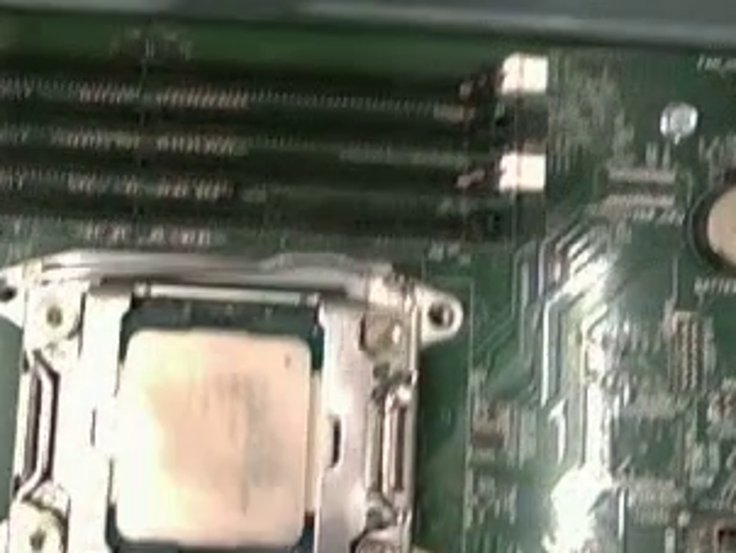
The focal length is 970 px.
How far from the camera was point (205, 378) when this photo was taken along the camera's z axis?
19.6 centimetres

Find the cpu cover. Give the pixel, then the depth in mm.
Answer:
(388, 412), 204 mm

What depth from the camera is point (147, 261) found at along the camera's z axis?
8.00 inches

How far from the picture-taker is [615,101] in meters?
0.224

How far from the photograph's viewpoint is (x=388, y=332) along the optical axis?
0.675 ft

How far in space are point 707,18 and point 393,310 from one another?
0.299 feet

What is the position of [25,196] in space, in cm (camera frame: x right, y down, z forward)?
(-7.4, -1.7, 20.1)

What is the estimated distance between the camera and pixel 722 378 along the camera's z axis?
22.2cm

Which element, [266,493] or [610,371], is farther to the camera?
[610,371]

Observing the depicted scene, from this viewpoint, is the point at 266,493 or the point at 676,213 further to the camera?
the point at 676,213

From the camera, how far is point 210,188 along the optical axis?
0.679 ft

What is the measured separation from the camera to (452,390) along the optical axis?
212mm

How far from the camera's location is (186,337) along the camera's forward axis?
0.646 feet

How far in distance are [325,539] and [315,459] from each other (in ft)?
0.053

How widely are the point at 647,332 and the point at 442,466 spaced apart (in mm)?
54

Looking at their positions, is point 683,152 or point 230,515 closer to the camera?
point 230,515

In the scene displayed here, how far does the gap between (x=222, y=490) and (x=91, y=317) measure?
0.146 feet

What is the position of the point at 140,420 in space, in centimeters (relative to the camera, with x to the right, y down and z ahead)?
(-4.6, 2.9, 19.4)
